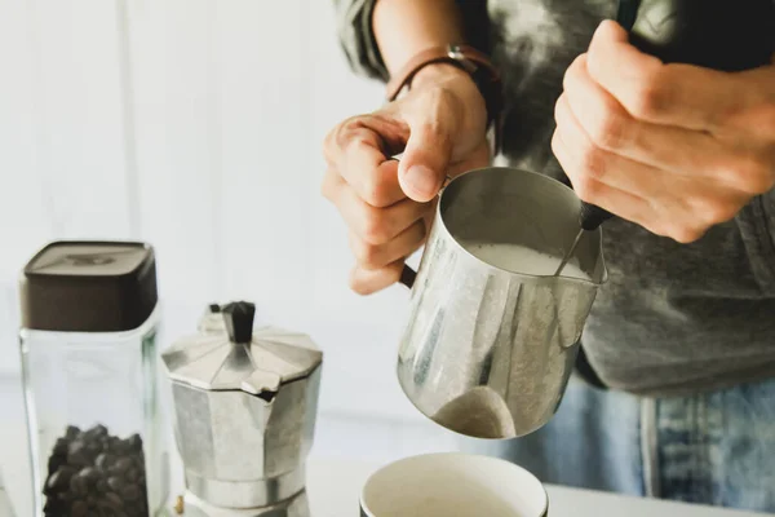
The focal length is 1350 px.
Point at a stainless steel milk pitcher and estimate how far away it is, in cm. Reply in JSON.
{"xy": [494, 309], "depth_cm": 59.0}
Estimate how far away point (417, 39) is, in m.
0.790
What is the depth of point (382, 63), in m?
0.835
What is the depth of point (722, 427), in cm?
85.1
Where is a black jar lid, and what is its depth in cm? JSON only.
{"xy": [89, 287], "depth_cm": 65.3}
